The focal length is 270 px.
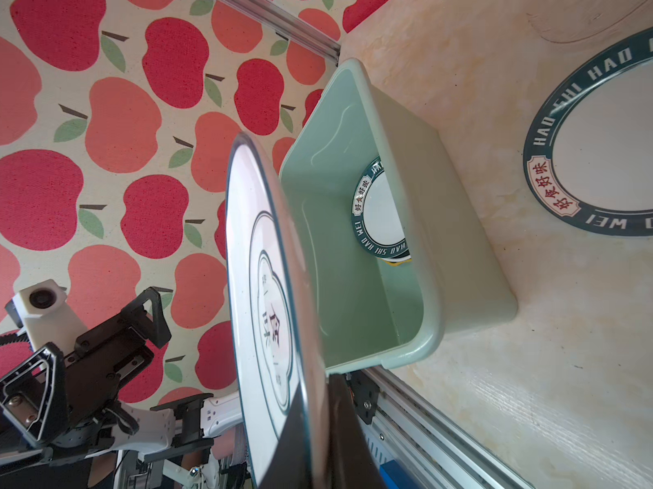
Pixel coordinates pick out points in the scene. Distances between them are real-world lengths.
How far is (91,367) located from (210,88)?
613 millimetres

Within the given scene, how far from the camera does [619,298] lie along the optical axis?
10.62 inches

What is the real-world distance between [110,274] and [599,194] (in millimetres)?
838

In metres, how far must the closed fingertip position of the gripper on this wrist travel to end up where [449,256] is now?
0.225

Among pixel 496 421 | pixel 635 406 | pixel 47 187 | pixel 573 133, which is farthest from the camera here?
pixel 47 187

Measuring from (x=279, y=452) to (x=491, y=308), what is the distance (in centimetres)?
29.0

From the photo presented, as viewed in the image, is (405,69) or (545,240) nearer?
(545,240)

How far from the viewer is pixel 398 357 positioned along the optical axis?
0.237m

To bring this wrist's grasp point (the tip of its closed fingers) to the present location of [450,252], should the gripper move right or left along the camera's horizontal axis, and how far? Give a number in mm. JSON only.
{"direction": "right", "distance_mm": 130}

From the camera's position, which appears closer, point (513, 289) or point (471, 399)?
point (513, 289)

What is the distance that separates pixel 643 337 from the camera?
0.256m

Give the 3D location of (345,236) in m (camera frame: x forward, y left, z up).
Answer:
(0.517, -0.035, 0.015)

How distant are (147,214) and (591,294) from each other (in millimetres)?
776

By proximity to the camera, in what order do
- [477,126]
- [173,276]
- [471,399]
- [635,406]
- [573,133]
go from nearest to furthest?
1. [635,406]
2. [573,133]
3. [471,399]
4. [477,126]
5. [173,276]

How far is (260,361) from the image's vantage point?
0.538ft

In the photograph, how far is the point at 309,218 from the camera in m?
0.491

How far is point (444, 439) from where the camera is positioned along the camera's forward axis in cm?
40.1

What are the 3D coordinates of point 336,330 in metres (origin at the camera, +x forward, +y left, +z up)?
(0.431, -0.014, -0.124)

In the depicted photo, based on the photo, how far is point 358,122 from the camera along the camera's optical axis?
443mm

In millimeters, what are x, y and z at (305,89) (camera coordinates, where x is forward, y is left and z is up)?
(793, 64, 432)

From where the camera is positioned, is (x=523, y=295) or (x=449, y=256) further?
(x=523, y=295)

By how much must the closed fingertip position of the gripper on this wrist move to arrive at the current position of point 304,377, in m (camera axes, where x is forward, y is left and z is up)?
(-0.027, 0.002, 0.015)

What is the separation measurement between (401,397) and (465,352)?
14.6 centimetres

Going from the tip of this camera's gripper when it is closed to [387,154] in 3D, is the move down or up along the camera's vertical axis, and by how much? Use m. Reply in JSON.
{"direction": "up", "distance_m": 0.132}

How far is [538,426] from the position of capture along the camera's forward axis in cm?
31.5

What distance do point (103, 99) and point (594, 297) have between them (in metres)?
0.857

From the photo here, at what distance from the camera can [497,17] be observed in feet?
1.278
